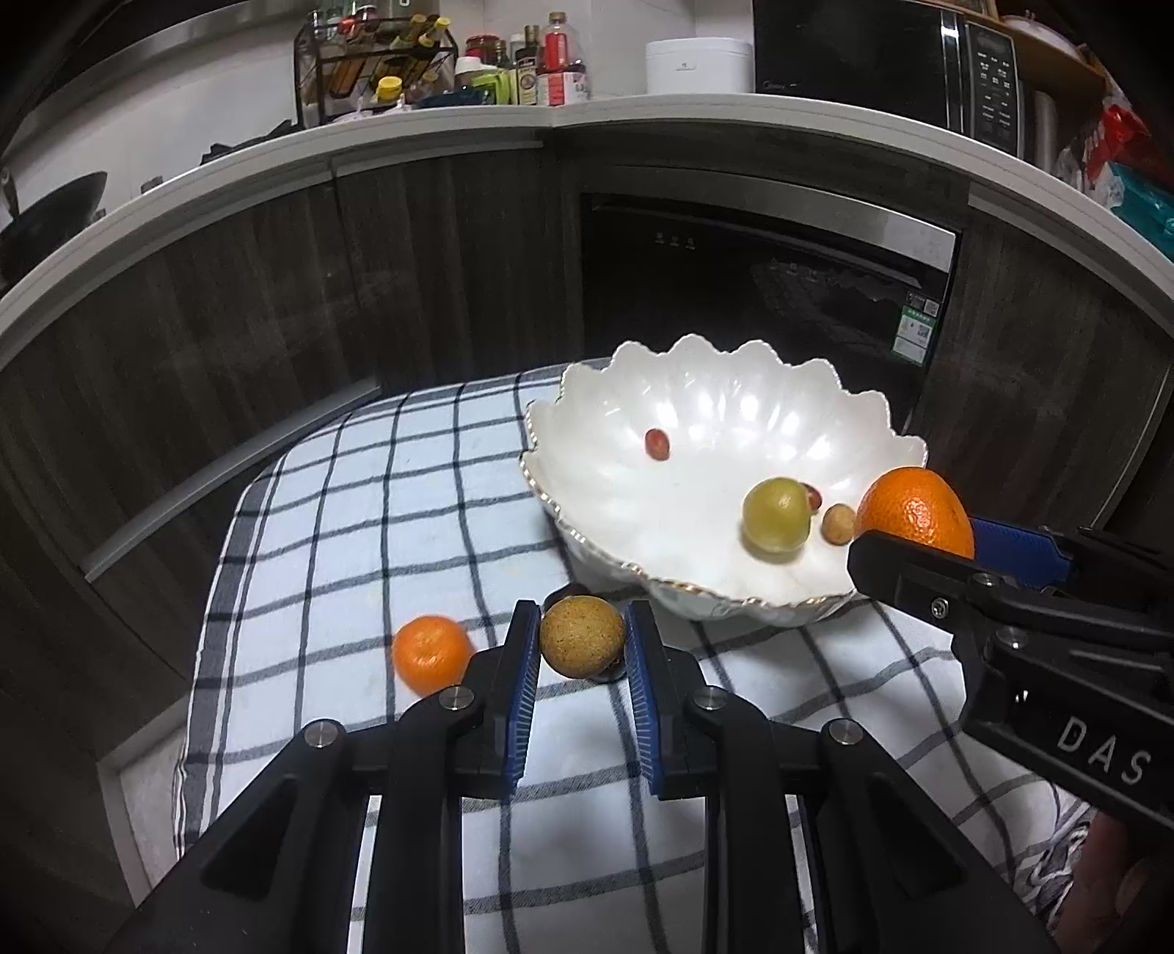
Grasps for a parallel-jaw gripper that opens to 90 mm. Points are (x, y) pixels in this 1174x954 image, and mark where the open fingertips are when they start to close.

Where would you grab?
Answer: [[724, 514], [821, 546]]

